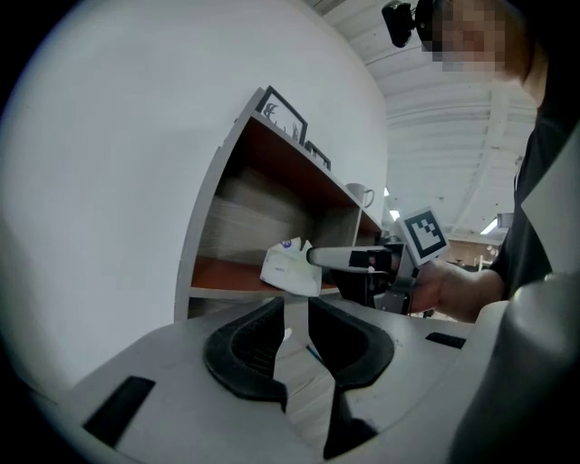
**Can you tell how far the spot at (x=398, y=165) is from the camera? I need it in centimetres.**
195 centimetres

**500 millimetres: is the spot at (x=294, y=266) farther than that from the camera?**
nope

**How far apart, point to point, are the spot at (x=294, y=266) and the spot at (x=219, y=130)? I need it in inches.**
12 inches

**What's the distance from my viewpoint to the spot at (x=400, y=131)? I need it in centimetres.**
133 centimetres

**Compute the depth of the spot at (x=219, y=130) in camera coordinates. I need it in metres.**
0.22 metres

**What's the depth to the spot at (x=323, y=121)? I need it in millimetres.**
393 millimetres

